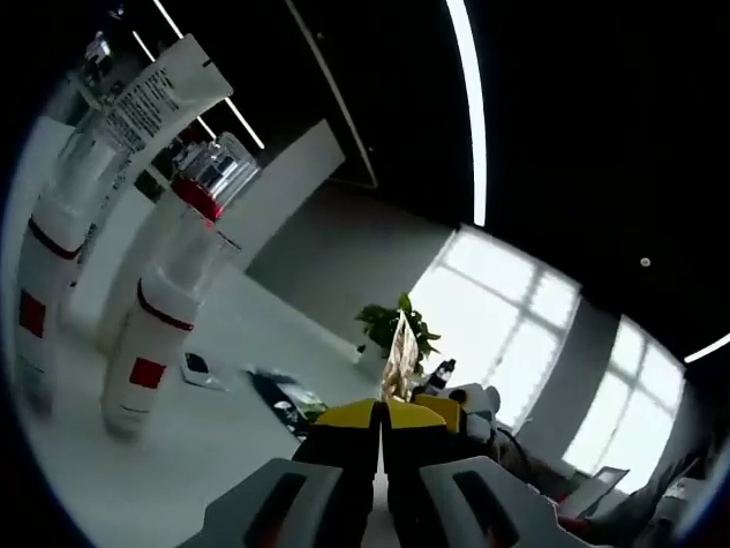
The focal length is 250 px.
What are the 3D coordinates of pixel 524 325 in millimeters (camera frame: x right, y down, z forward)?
(1615, 508, 2069)

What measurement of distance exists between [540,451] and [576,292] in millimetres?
1771

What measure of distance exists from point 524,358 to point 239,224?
10.668 ft

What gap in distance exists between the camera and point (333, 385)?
461 millimetres

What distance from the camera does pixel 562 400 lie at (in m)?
1.526

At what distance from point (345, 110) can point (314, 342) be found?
2.612 m

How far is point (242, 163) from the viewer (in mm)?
133

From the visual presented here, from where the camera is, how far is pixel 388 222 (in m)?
3.191

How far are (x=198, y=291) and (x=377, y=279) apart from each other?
8.884 ft

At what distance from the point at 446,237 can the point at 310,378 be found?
2715 mm

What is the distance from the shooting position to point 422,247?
2.832m

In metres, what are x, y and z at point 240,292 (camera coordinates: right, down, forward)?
(-0.343, 0.046, 0.610)

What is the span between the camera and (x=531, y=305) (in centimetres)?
214.3

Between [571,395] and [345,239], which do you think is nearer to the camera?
[571,395]

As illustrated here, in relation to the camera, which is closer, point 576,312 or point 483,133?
point 483,133

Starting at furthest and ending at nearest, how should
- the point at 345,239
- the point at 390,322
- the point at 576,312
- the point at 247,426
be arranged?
the point at 345,239 > the point at 576,312 > the point at 390,322 > the point at 247,426

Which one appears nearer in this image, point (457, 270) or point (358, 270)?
point (457, 270)

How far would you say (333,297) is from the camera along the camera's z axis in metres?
2.820

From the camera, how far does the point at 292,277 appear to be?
316.1cm

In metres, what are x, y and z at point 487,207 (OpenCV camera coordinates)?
(1.253, -0.709, 2.246)

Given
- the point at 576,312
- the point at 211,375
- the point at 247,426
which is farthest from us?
the point at 576,312

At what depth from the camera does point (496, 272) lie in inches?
96.03

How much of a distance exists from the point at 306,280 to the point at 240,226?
108.9 cm
